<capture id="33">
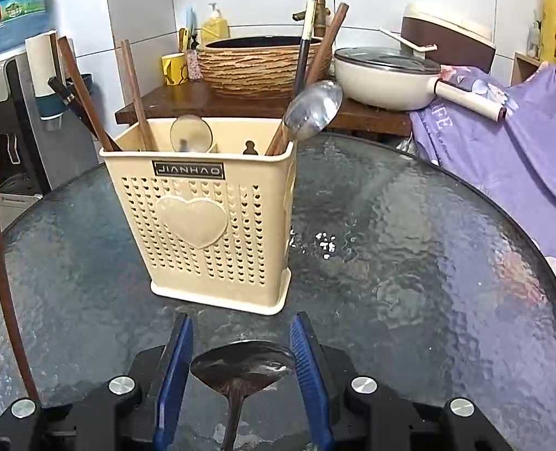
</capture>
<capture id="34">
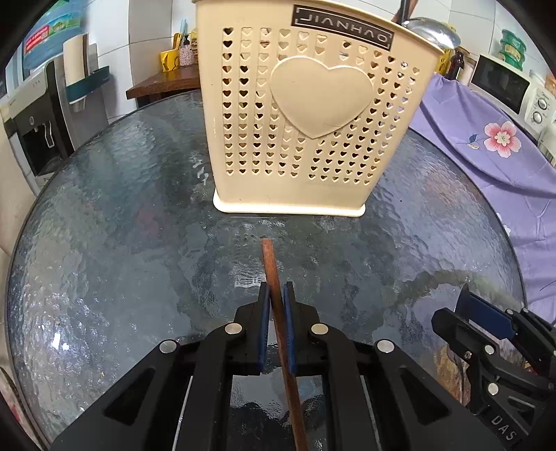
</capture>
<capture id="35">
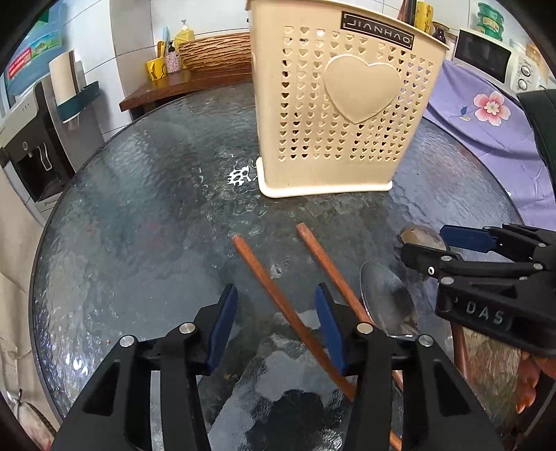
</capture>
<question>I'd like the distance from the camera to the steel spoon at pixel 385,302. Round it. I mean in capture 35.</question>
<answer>The depth is 13 cm.</answer>
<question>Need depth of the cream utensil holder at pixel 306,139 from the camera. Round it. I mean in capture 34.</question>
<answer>I'd estimate 12 cm.</answer>
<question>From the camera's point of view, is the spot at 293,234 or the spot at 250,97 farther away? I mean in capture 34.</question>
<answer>Probably the spot at 293,234.</answer>
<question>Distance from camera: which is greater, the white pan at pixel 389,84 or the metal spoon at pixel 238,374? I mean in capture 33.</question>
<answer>The farther one is the white pan.</answer>
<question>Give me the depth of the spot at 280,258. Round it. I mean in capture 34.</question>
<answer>Looks like 15 cm.</answer>
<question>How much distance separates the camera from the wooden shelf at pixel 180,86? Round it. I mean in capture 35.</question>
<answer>Its depth is about 51 cm.</answer>
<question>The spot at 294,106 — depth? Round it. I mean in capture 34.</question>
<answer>Approximately 10 cm.</answer>
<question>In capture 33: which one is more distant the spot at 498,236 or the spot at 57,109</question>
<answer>The spot at 57,109 is deeper.</answer>
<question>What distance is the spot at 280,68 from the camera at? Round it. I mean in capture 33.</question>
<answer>About 76 cm.</answer>
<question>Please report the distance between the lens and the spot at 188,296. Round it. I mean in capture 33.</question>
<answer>Its depth is about 31 cm.</answer>
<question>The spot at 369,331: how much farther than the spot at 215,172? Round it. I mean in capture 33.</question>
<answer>7 cm, approximately.</answer>
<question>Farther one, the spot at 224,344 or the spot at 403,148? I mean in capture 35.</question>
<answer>My answer is the spot at 403,148.</answer>
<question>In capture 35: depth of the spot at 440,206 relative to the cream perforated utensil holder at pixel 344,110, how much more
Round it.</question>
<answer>by 7 cm</answer>
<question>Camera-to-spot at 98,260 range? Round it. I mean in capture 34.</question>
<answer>I'd say 13 cm.</answer>
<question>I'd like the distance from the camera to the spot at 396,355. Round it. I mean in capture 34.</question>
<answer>Looks like 6 cm.</answer>
